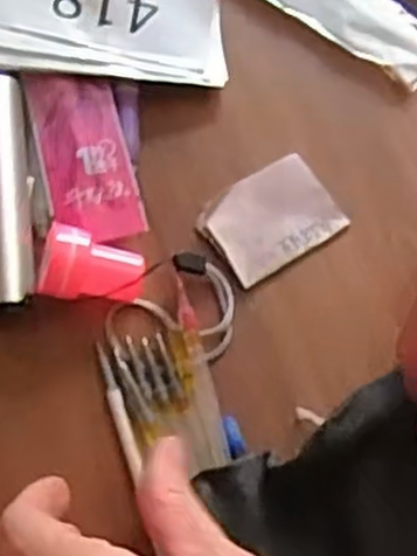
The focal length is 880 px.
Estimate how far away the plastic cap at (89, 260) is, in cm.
32.8
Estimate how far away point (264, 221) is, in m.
0.344
